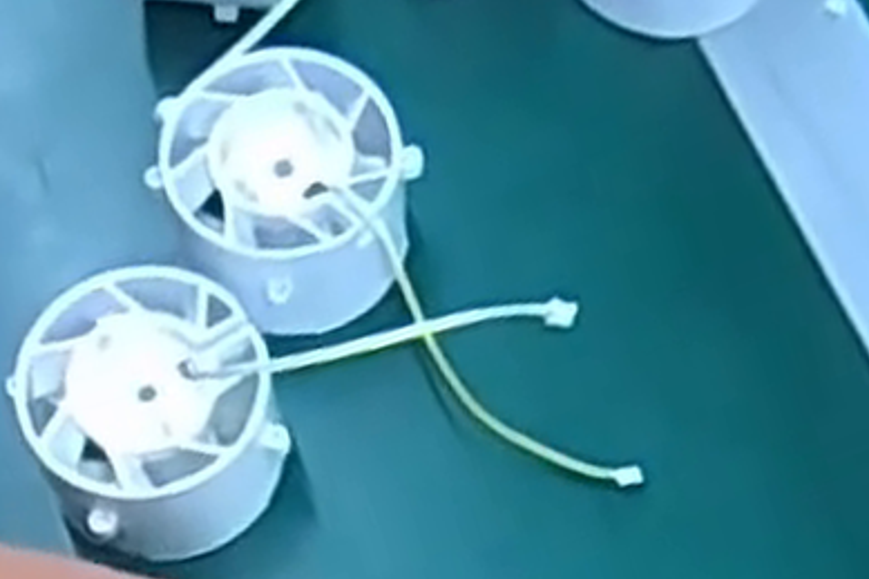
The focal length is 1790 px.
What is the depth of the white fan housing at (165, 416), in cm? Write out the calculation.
Endpoints: (149, 265), (149, 566)
Real size ≈ 6.1 cm
Size in pixels = 566 - 265 = 301 px
Distance from the camera = focal length * real size / size in pixels = 1790 * 6.1 / 301 = 36.3 cm
